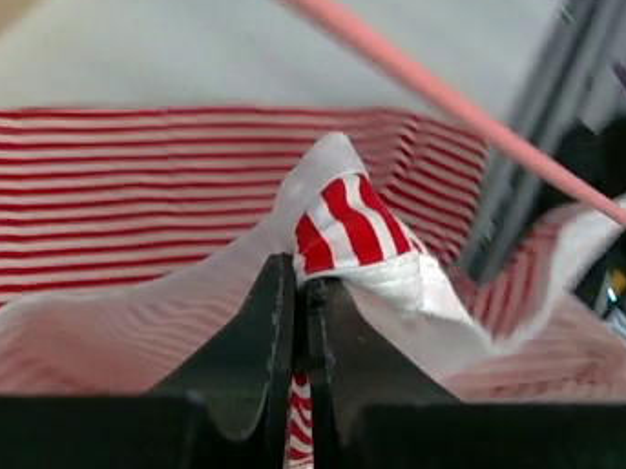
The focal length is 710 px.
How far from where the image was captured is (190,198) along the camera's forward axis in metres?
0.433

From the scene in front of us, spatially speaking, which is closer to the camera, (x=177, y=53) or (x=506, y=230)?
(x=177, y=53)

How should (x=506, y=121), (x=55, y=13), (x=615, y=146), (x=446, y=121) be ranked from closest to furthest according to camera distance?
(x=615, y=146) → (x=55, y=13) → (x=446, y=121) → (x=506, y=121)

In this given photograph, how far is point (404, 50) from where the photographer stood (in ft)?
1.753

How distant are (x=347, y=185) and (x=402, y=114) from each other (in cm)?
36.1

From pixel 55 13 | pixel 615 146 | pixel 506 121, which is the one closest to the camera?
pixel 615 146

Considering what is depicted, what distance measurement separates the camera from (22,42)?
1.433 ft

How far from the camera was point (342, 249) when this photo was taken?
134mm

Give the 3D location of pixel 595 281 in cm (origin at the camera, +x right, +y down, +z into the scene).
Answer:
(19.3, 3.2, 48.6)

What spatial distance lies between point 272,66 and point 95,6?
0.124 m

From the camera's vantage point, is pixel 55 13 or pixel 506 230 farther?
pixel 506 230

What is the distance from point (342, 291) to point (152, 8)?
1.322 feet

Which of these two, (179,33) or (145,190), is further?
(179,33)

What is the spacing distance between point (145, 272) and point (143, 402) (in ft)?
1.259

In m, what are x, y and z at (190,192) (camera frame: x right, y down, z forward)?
(-0.074, -0.026, 0.434)

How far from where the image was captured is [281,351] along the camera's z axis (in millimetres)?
99

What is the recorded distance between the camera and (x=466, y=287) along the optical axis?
18.80 inches

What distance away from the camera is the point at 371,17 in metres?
0.535

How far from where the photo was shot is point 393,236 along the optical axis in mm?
138

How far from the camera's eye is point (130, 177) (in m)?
0.426

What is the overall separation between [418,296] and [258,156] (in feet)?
1.059

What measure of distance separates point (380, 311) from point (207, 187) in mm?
310

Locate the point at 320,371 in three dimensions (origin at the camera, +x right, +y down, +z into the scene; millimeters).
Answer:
(1, 17, 93)
